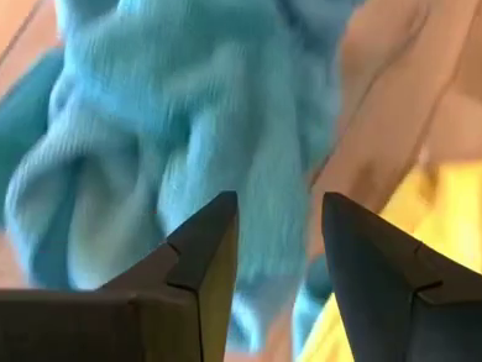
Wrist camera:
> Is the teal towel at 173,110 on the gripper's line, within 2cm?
no
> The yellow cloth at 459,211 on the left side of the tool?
no
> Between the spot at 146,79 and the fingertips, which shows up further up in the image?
the spot at 146,79
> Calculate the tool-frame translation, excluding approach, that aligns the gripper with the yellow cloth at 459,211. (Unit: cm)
13.2cm right, 8.1cm down
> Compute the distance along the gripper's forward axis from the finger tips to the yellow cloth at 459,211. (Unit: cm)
around 14.3cm
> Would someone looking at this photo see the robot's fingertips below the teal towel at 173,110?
yes
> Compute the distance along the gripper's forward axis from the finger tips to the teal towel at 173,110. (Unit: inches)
around 2.9in
